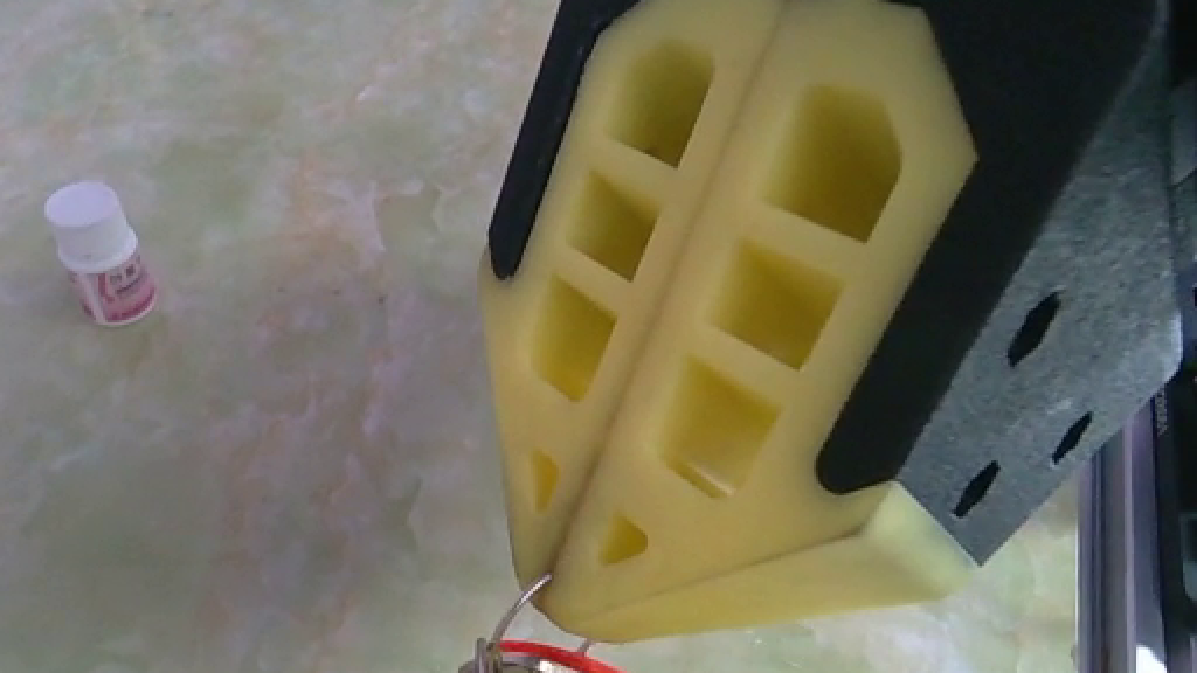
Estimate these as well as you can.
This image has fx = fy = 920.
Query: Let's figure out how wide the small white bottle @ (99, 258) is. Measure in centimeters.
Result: 2.8 cm
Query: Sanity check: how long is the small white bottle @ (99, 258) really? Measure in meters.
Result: 0.055 m
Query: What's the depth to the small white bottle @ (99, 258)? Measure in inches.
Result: 13.2 in
